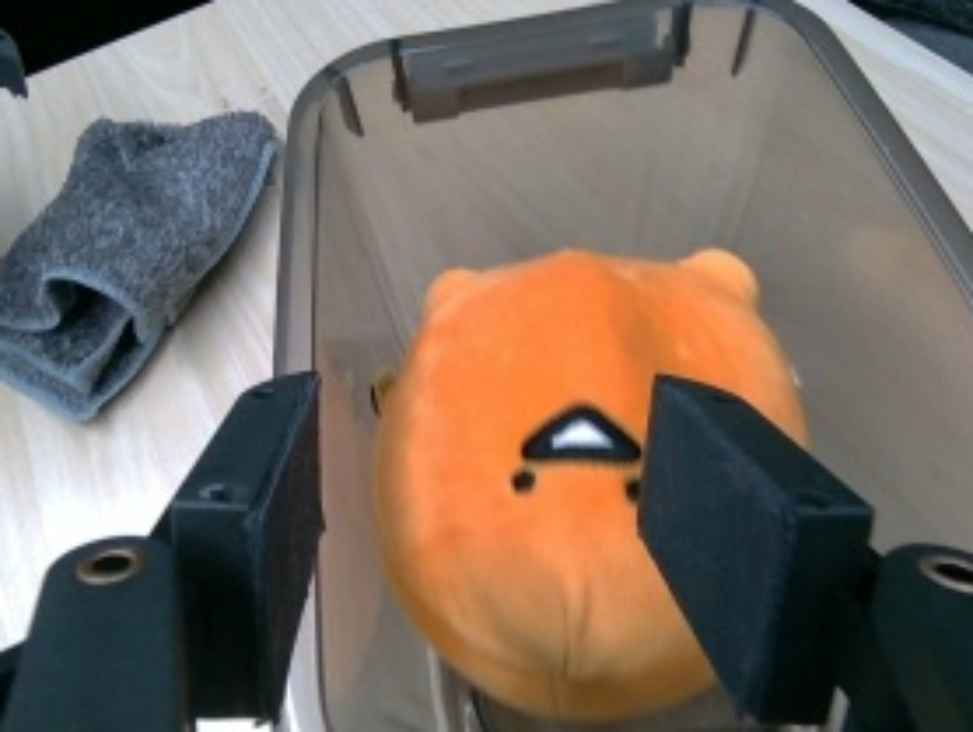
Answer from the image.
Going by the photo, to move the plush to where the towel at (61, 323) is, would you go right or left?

Left.

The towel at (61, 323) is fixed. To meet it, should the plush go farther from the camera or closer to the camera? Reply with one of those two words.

Farther.

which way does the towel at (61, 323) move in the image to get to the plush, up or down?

Down.

